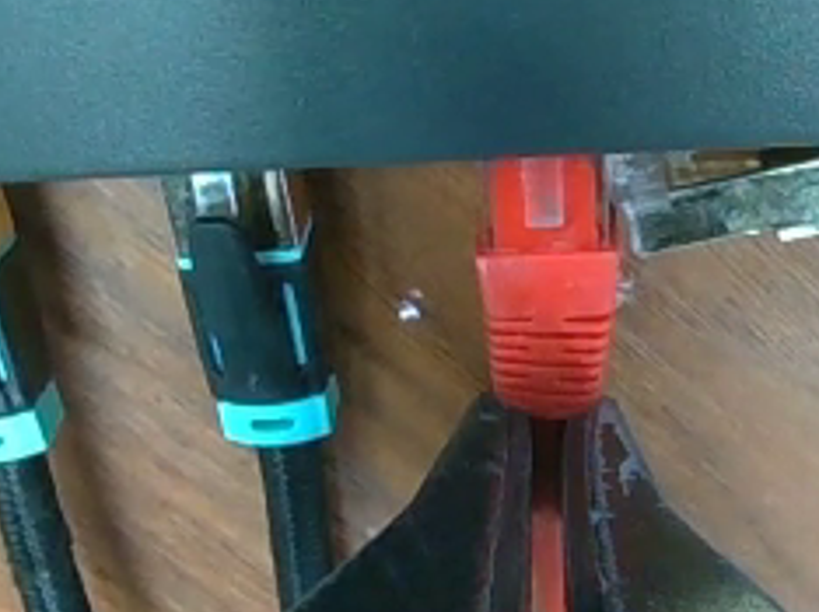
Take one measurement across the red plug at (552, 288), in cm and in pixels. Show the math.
Actual size ≈ 1.2 cm
Opposite edges: (481, 288), (617, 288)
Size in the image = 617 - 481 = 136 px
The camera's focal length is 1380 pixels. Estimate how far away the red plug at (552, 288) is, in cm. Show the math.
Distance from the camera = focal length * actual size / size in the image = 1380 * 1.2 / 136 = 12.2 cm
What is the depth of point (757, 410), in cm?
15.3
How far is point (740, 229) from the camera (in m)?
0.125
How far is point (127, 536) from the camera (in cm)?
16.1
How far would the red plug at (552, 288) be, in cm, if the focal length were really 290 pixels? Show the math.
Distance from the camera = focal length * actual size / size in the image = 290 * 1.2 / 136 = 2.6 cm
